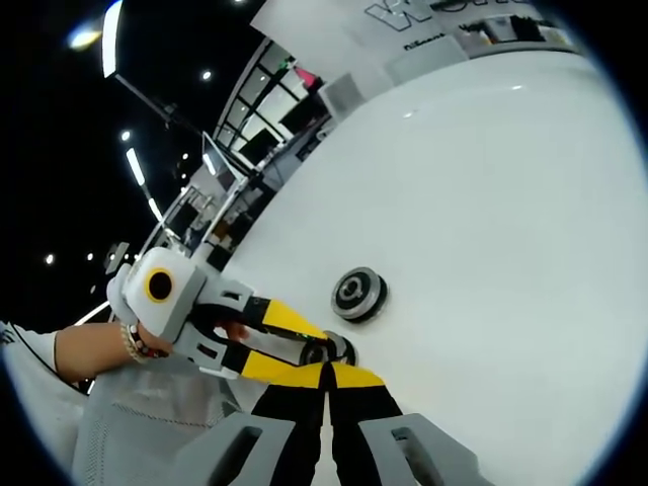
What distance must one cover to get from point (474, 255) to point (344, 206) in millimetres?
200

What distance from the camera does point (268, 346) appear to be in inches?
8.42

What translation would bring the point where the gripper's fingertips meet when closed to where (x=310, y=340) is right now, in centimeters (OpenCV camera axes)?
(-1.6, -0.2, 2.0)

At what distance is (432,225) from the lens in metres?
0.164

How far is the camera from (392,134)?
355 millimetres

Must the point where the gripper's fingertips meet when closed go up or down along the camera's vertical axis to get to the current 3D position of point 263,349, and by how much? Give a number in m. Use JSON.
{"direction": "down", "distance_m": 0.041}

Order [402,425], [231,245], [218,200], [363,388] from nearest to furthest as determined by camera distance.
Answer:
[402,425]
[363,388]
[231,245]
[218,200]

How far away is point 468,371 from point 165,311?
21.3 centimetres

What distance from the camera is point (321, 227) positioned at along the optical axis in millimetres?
301

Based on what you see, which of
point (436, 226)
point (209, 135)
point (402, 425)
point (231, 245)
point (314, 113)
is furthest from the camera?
point (231, 245)

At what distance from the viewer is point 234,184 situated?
2.355ft

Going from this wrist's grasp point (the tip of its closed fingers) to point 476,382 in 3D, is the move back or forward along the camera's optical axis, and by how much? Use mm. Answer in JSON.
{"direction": "back", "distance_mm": 49}

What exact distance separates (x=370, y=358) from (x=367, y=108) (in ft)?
3.099

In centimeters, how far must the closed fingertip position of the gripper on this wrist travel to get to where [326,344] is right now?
1.4

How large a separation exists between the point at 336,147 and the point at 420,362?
59.8 centimetres

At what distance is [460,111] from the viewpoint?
0.240 m

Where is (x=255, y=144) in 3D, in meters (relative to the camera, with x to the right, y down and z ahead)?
(-0.936, -1.500, 2.422)

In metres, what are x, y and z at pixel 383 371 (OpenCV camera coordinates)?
(0.036, 0.072, 0.120)

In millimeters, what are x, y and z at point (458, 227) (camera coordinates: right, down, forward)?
(103, -24, 144)

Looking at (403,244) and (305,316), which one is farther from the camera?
(305,316)

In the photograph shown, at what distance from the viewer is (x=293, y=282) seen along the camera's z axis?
26.1 cm

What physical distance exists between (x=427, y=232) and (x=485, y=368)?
4.58 inches

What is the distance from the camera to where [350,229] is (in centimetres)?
24.6

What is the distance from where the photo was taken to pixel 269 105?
3.105 m

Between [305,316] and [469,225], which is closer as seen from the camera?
[469,225]

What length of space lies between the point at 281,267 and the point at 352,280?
17.2 centimetres
